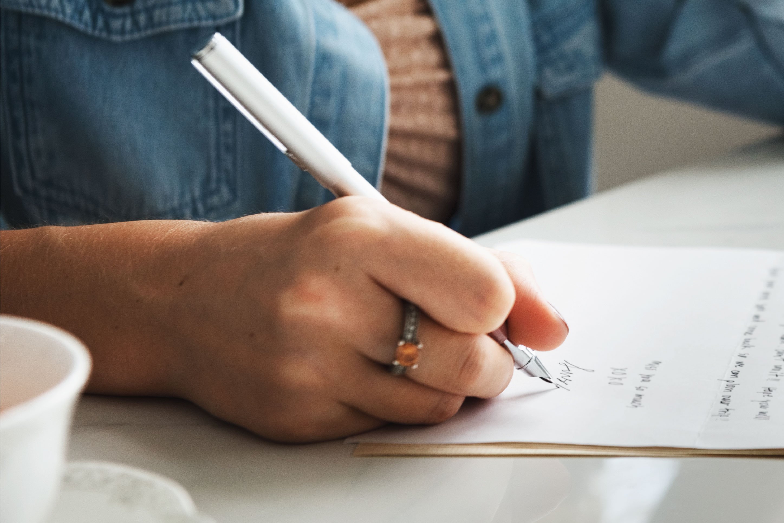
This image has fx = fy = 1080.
How wide does the hand have to open to take the white fountain pen at (303, 143)? Tell me briefly.
The white fountain pen at (303, 143) measures 0.4 inches across.

Whats the length of the white fountain pen at (303, 143)
Tell me briefly.
Judging from the image, the white fountain pen at (303, 143) is about 5.4 inches long.

Depth reading at the ring with orange gemstone at (407, 342)? Tell me briefly.
The ring with orange gemstone at (407, 342) is at a depth of 11.5 inches.

I need the length of the ring with orange gemstone at (407, 342). Tell me briefly.
The overall length of the ring with orange gemstone at (407, 342) works out to 0.8 inches.

What's the depth of the white fountain pen at (303, 143) in this frame? Tell me briefly.
The distance between the lens and the white fountain pen at (303, 143) is 12.2 inches.

